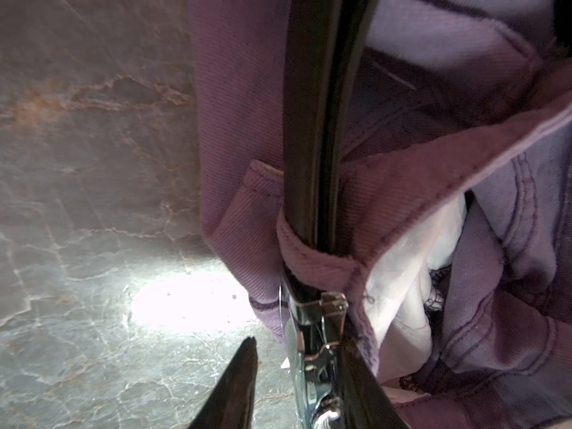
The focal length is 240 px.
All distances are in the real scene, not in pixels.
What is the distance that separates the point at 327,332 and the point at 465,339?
12.5 centimetres

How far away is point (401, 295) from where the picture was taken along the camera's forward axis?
13.3 centimetres

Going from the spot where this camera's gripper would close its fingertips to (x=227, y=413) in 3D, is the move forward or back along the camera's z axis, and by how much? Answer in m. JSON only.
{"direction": "back", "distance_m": 0.034}

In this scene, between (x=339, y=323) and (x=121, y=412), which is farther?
(x=121, y=412)

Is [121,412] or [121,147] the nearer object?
[121,147]

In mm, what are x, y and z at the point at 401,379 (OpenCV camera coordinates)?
(90, 121, 184)

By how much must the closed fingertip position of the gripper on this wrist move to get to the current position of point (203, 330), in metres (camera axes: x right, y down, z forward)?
(-0.049, 0.009, 0.037)

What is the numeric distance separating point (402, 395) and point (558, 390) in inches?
3.28

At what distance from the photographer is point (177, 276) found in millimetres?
121

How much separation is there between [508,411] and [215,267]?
0.690 feet

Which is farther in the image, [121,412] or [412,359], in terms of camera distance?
[412,359]

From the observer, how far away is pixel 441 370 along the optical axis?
0.591 feet

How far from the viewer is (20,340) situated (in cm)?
10.8

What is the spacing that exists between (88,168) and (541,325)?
0.238 meters

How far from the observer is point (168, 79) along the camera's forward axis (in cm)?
9.9

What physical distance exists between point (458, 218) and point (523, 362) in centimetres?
8.3

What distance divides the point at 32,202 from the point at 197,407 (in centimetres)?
12.8

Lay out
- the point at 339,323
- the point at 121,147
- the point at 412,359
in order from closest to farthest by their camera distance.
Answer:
the point at 339,323
the point at 121,147
the point at 412,359

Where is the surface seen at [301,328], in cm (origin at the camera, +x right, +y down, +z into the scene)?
(0.5, 3.5, 7.9)

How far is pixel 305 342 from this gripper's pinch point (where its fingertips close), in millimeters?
18

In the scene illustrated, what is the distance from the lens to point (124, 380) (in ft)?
0.415

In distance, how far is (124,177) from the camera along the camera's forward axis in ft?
0.339

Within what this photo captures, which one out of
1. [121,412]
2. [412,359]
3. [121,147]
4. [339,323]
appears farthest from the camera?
[412,359]

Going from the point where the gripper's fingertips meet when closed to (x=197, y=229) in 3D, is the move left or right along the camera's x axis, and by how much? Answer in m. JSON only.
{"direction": "left", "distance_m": 0.047}

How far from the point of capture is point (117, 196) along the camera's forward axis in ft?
0.343

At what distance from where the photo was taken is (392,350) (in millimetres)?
174

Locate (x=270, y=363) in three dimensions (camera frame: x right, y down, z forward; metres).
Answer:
(-0.009, 0.088, 0.152)
